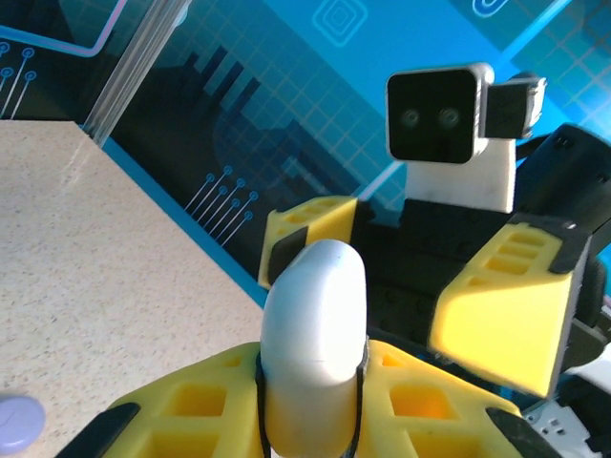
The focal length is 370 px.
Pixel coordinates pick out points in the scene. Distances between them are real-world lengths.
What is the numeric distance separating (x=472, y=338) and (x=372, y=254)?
97 millimetres

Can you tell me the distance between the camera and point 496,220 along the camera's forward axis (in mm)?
161

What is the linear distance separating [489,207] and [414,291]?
0.052 meters

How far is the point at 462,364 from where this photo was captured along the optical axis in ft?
0.330

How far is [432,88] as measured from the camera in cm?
16.1

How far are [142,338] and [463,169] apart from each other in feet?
1.543

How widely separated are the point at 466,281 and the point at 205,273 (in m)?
0.626

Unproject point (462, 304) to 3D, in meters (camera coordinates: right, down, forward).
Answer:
(0.041, 0.020, 0.097)

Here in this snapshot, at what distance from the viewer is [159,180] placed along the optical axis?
793 millimetres

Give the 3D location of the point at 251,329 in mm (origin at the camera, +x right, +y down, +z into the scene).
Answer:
(-96, 180, 660)

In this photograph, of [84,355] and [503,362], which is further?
[84,355]

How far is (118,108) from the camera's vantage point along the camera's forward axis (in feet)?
2.482

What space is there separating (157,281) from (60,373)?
0.203 metres

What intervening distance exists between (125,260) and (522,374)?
578mm

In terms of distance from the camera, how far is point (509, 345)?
9.9cm

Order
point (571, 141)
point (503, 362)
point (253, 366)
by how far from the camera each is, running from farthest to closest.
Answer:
point (571, 141) > point (503, 362) > point (253, 366)

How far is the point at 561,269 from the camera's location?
0.103 m

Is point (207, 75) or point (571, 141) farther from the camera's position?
point (207, 75)

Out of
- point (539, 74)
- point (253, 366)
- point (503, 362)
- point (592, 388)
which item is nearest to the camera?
point (253, 366)

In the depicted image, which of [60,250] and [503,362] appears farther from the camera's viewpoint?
[60,250]

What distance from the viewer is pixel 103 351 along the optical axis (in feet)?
1.467

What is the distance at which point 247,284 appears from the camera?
757 millimetres

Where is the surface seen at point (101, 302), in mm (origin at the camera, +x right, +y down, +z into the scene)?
(-271, 99, 491)
